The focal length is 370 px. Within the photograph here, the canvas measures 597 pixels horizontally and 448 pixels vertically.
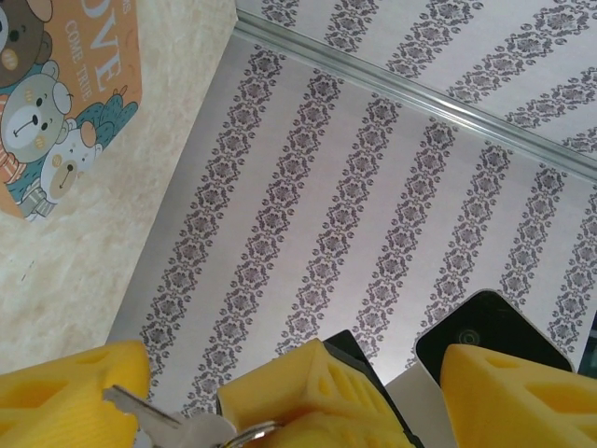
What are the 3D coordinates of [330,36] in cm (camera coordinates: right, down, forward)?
(7.6, -37.4, 71.8)

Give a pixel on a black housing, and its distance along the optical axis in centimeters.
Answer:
(490,327), 13.9 centimeters

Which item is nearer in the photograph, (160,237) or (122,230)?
(122,230)

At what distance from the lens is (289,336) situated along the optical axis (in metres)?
0.755

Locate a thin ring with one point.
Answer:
[250, 433]

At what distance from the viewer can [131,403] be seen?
0.239 feet

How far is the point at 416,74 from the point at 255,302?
1.855 feet

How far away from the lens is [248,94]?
0.764 meters

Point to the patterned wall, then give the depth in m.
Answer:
(373,188), 0.780 m

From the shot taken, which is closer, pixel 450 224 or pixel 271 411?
pixel 271 411

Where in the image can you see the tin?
[56,93]

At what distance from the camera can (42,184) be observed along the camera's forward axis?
0.201 meters

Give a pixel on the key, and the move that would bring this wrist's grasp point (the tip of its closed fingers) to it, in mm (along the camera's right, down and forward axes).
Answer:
(159, 415), offset (-27, 3, -22)

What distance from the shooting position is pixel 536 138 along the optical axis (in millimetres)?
781

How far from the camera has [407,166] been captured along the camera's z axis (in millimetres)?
786

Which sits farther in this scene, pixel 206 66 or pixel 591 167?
pixel 591 167

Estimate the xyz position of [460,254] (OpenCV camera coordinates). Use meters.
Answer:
(0.363, 0.059, 0.790)

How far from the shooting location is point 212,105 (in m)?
0.755

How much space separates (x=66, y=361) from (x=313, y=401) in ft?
0.176

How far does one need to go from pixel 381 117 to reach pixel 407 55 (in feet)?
0.440

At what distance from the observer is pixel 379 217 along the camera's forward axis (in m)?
0.779

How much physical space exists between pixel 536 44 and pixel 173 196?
673mm
